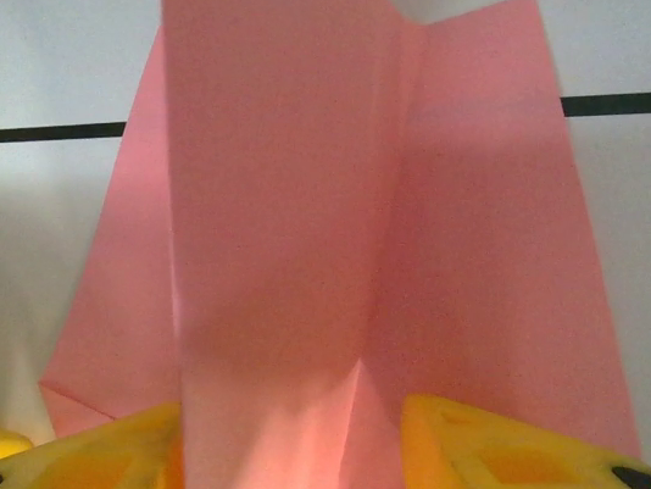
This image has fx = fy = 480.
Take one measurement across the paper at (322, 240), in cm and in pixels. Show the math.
Physical size ≈ 11.3 cm
Edge pixels: (94, 240), (593, 240)
Apparent size = 593 − 94 = 499 px
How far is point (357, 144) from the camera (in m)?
0.095
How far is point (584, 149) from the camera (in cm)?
9.1
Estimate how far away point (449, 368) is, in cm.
9.5
